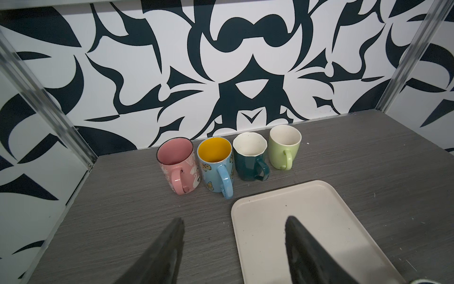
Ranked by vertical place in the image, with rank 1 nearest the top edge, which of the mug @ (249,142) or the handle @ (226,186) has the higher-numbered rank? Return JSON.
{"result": "the handle"}
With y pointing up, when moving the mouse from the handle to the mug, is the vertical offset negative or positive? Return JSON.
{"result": "positive"}
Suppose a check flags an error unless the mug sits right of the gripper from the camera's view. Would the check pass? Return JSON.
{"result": "yes"}
